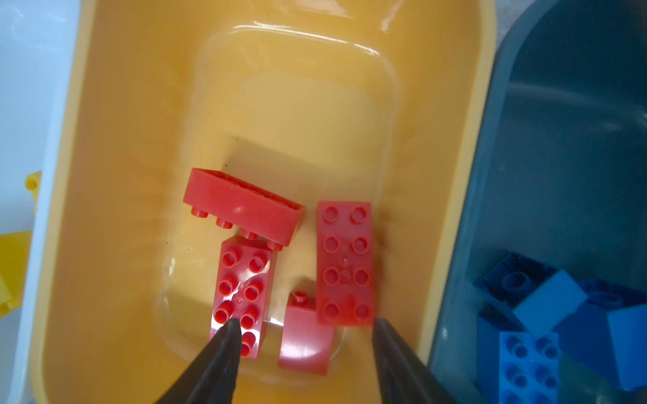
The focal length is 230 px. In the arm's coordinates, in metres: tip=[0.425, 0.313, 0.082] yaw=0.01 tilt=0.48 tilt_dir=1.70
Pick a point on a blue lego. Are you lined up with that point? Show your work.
Blue lego: pixel (531, 291)
Where the gripper would land: (310, 282)
Offset right in the image ~ 0.117 m
Offset up in the image ~ 0.008 m, ignoring height (the point only appears below the landing spot because of the viewpoint)
Image right, in the arm's axes = (cos(yaw), sin(yaw)) = (cos(0.01), sin(0.01)) = (1.000, 0.010)
Image up, in the arm's axes = (-sin(yaw), cos(yaw)) = (-0.010, 1.000)
Move = offset right * image right + offset up * image up = 0.117 * (1.000, 0.010) + 0.008 * (-0.010, 1.000) = (0.117, 0.009) m
New position = tip + move = (0.425, 0.313) + (0.117, 0.009) = (0.542, 0.322) m
Length of the move = sqrt(0.117**2 + 0.009**2) = 0.117 m
Lined up (within 0.02 m)? 0.117 >= 0.02, so no
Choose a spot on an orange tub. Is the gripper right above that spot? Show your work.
Orange tub: pixel (327, 98)
Where the gripper would land: (310, 282)
Offset right in the image ~ 0.011 m
Offset up in the image ~ 0.115 m
Image right, in the arm's axes = (cos(yaw), sin(yaw)) = (cos(0.01), sin(0.01)) = (1.000, 0.010)
Image up, in the arm's axes = (-sin(yaw), cos(yaw)) = (-0.010, 1.000)
Move = offset right * image right + offset up * image up = 0.011 * (1.000, 0.010) + 0.115 * (-0.010, 1.000) = (0.010, 0.115) m
New position = tip + move = (0.425, 0.313) + (0.010, 0.115) = (0.435, 0.428) m
Length of the move = sqrt(0.010**2 + 0.115**2) = 0.115 m
Lined up (within 0.02 m)? 0.115 >= 0.02, so no
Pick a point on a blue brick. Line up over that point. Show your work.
Blue brick: pixel (517, 359)
Where the gripper would land: (310, 282)
Offset right in the image ~ 0.119 m
Offset up in the image ~ -0.032 m
Image right, in the arm's axes = (cos(yaw), sin(yaw)) = (cos(0.01), sin(0.01)) = (1.000, 0.010)
Image up, in the arm's axes = (-sin(yaw), cos(yaw)) = (-0.010, 1.000)
Move = offset right * image right + offset up * image up = 0.119 * (1.000, 0.010) + (-0.032) * (-0.010, 1.000) = (0.119, -0.031) m
New position = tip + move = (0.425, 0.313) + (0.119, -0.031) = (0.544, 0.282) m
Length of the move = sqrt(0.119**2 + (-0.031)**2) = 0.123 m
Lined up before moving (within 0.02 m)? 0.123 >= 0.02, so no
